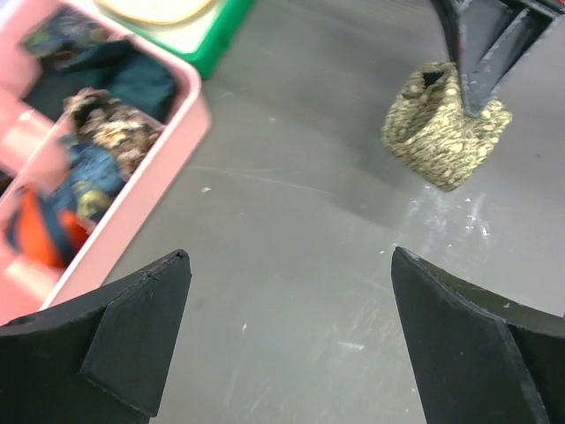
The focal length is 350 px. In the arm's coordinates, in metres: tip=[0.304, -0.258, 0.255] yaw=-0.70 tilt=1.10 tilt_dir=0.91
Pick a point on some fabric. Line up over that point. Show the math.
Fabric: at (428, 130)
Going straight down, the gripper lands at: (311, 278)
Error right in the picture ≈ 0.096 m
Error up in the picture ≈ 0.105 m
Picture right, in the arm's axes = (cos(yaw), sin(yaw)) = (cos(-0.70), sin(-0.70)) = (0.765, -0.644)
Picture up, in the arm's axes = (-sin(yaw), cos(yaw)) = (0.644, 0.765)
Move = error right × picture right + error up × picture up = 0.096 × (0.765, -0.644) + 0.105 × (0.644, 0.765) = (0.141, 0.019) m
Goal = tip + move = (0.304, -0.258) + (0.141, 0.019) = (0.445, -0.239) m
Distance to move = √(0.141² + 0.019²) = 0.142 m
Lined up to begin with (within 0.02 m)? 0.142 ≥ 0.02, so no
